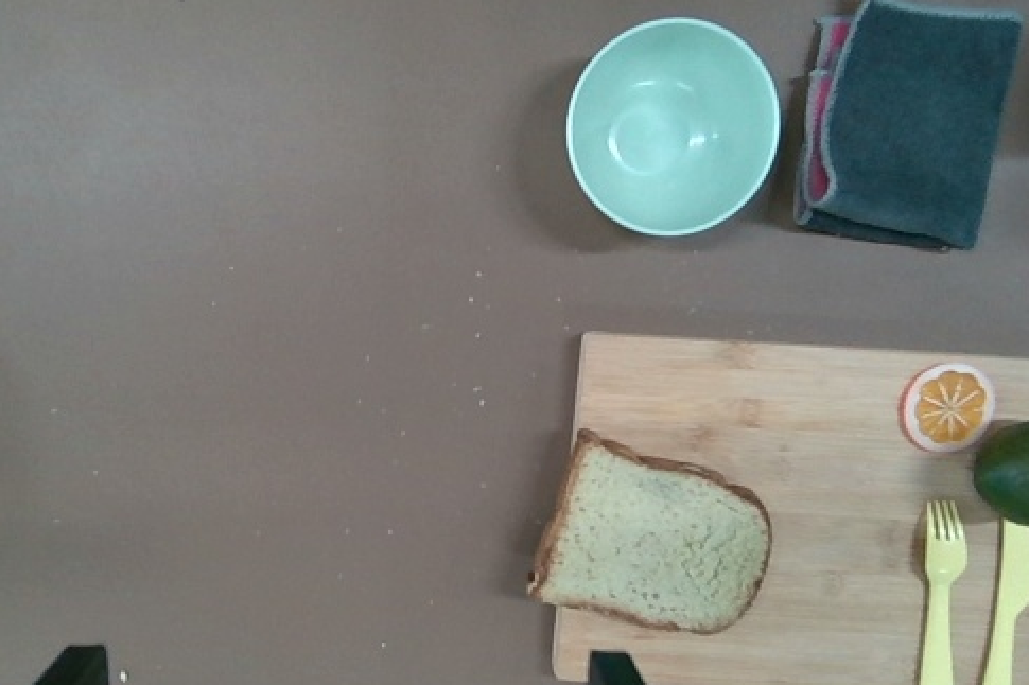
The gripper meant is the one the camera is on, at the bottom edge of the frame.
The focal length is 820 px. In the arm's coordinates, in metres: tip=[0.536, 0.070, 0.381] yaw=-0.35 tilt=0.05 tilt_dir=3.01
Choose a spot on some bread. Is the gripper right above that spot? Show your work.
Bread: pixel (652, 543)
Going straight down, the gripper lands at: (416, 388)
Offset right in the picture: about 0.152 m
Offset up in the picture: about -0.098 m
Picture right, in the arm's axes = (cos(yaw), sin(yaw)) = (cos(-0.35), sin(-0.35)) = (0.939, -0.343)
Picture up, in the arm's axes = (-sin(yaw), cos(yaw)) = (0.343, 0.939)
Move = offset right * picture right + offset up * picture up = 0.152 * (0.939, -0.343) + (-0.098) * (0.343, 0.939) = (0.109, -0.144) m
New position = tip + move = (0.536, 0.070) + (0.109, -0.144) = (0.645, -0.074) m
Length of the move = sqrt(0.109^2 + (-0.144)^2) = 0.181 m
Lined up (within 0.02 m)? 0.181 >= 0.02, so no
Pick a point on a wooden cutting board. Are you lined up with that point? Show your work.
Wooden cutting board: pixel (794, 420)
Going straight down, the gripper lands at: (416, 388)
Offset right in the picture: about 0.244 m
Offset up in the picture: about -0.021 m
Picture right, in the arm's axes = (cos(yaw), sin(yaw)) = (cos(-0.35), sin(-0.35)) = (0.939, -0.343)
Picture up, in the arm's axes = (-sin(yaw), cos(yaw)) = (0.343, 0.939)
Move = offset right * picture right + offset up * picture up = 0.244 * (0.939, -0.343) + (-0.021) * (0.343, 0.939) = (0.222, -0.103) m
New position = tip + move = (0.536, 0.070) + (0.222, -0.103) = (0.758, -0.033) m
Length of the move = sqrt(0.222^2 + (-0.103)^2) = 0.245 m
Lined up (within 0.02 m)? 0.245 >= 0.02, so no
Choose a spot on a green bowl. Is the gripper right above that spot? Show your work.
Green bowl: pixel (675, 113)
Going straight down, the gripper lands at: (416, 388)
Offset right in the picture: about 0.161 m
Offset up in the picture: about 0.173 m
Picture right, in the arm's axes = (cos(yaw), sin(yaw)) = (cos(-0.35), sin(-0.35)) = (0.939, -0.343)
Picture up, in the arm's axes = (-sin(yaw), cos(yaw)) = (0.343, 0.939)
Move = offset right * picture right + offset up * picture up = 0.161 * (0.939, -0.343) + 0.173 * (0.343, 0.939) = (0.211, 0.107) m
New position = tip + move = (0.536, 0.070) + (0.211, 0.107) = (0.747, 0.177) m
Length of the move = sqrt(0.211^2 + 0.107^2) = 0.237 m
Lined up (within 0.02 m)? 0.237 >= 0.02, so no
